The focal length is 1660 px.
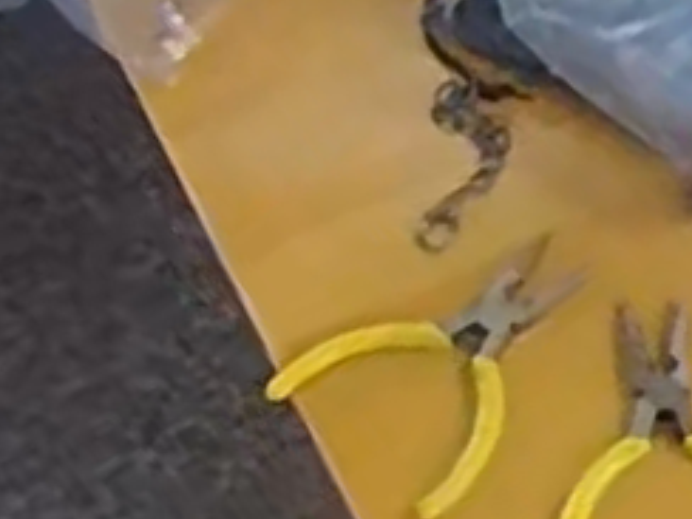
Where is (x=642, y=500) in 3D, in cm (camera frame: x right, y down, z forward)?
(9.4, 7.7, 52.3)

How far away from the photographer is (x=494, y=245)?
1.983ft

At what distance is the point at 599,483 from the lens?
52.9cm

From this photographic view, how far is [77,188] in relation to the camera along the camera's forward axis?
51.29 inches

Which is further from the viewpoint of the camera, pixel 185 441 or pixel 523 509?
pixel 185 441

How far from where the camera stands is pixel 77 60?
4.427 ft

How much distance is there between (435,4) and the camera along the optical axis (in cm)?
67.4

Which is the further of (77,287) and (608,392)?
(77,287)

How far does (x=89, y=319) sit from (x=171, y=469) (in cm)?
14.7

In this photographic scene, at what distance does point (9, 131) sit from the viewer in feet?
4.400

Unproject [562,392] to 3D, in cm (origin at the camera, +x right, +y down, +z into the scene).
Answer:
(7.3, 4.5, 55.5)

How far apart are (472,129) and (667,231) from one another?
93 mm

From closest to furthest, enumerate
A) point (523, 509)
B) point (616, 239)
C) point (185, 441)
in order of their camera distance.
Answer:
1. point (523, 509)
2. point (616, 239)
3. point (185, 441)

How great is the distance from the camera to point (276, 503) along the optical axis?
1.112 meters

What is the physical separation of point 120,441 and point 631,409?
2.195 feet

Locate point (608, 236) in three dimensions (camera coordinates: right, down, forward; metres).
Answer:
(0.095, -0.008, 0.597)

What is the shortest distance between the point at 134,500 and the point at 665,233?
62.4cm

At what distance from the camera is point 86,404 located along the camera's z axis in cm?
118.3

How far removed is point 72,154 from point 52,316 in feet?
0.466

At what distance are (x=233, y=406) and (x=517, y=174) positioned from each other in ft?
1.911

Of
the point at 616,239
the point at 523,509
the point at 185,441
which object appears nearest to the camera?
the point at 523,509

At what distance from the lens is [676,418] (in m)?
0.535

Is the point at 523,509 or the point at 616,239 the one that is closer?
the point at 523,509
